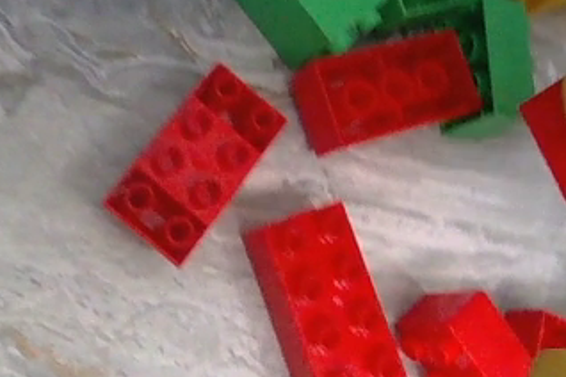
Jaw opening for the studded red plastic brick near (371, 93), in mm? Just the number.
32
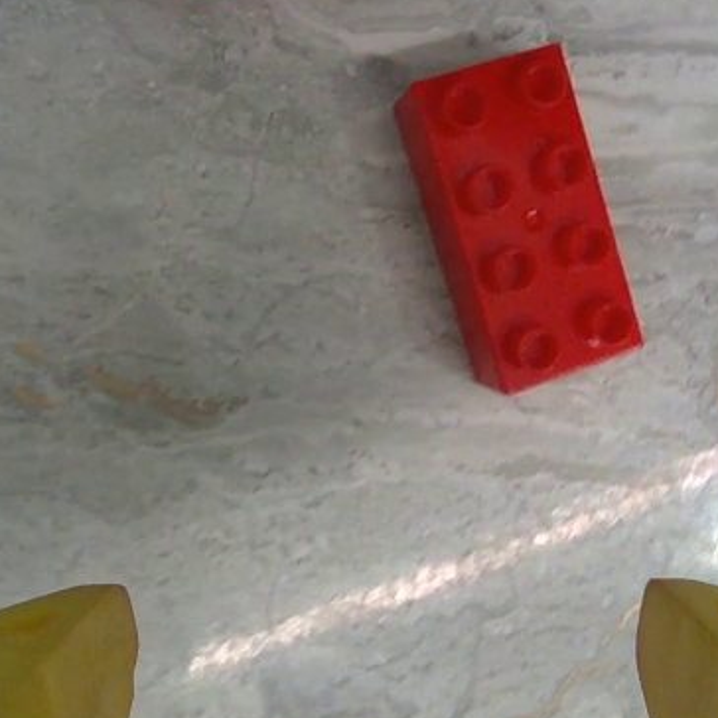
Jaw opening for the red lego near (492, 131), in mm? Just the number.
34
